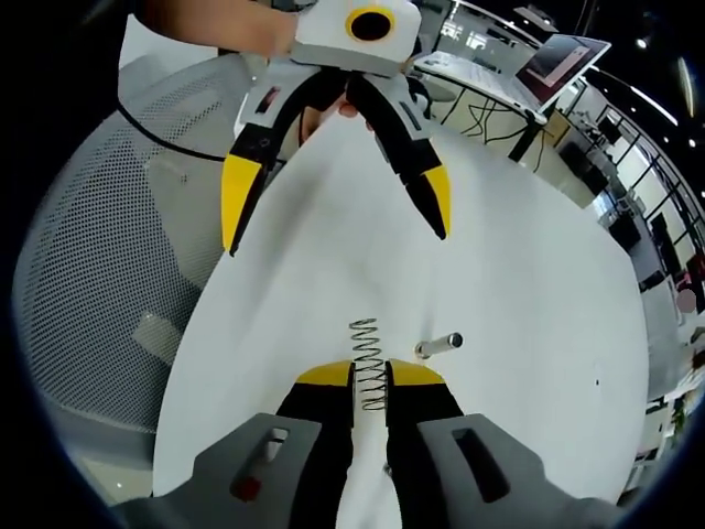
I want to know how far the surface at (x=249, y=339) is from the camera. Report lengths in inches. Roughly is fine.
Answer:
Roughly 7 in.
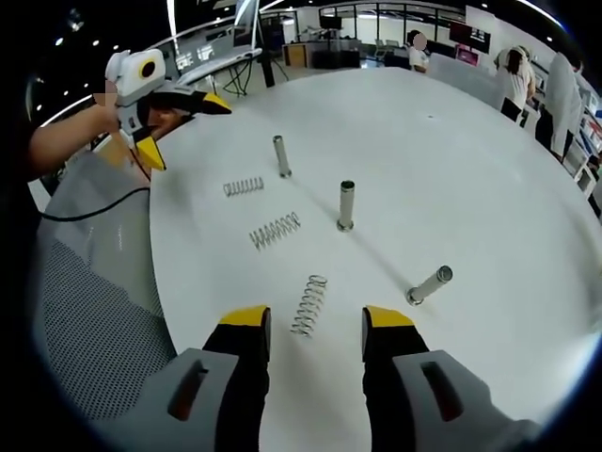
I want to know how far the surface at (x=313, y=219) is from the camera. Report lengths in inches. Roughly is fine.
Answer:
Roughly 8 in.
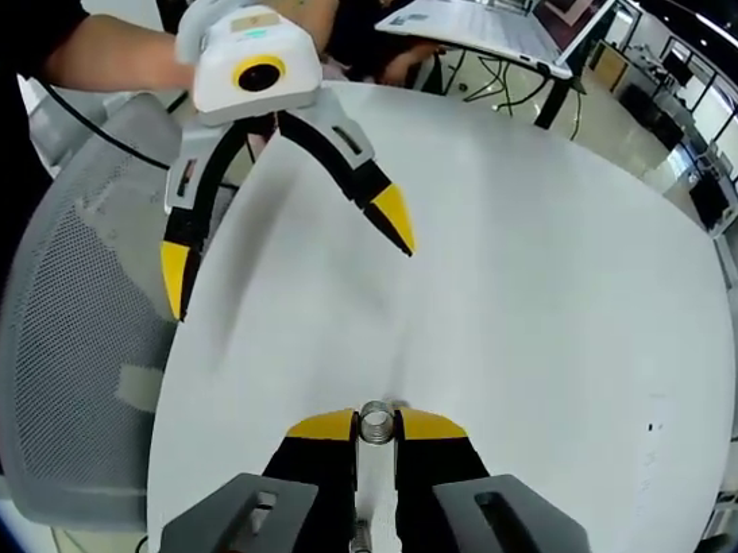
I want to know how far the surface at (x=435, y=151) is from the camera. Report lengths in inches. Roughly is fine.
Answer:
Roughly 13 in.
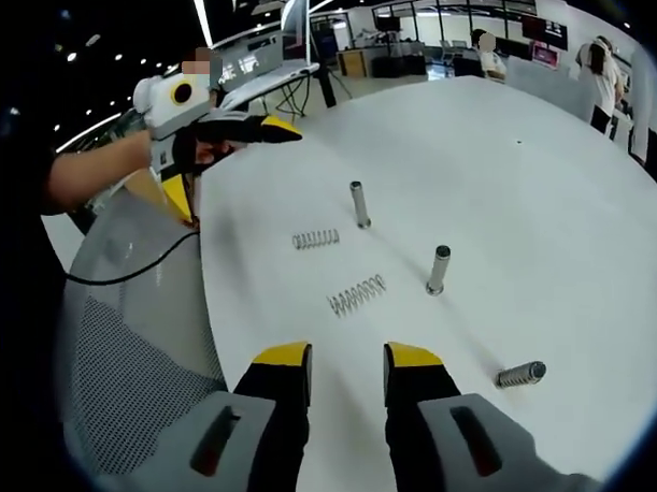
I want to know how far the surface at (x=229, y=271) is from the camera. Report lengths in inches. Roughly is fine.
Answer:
Roughly 11 in.
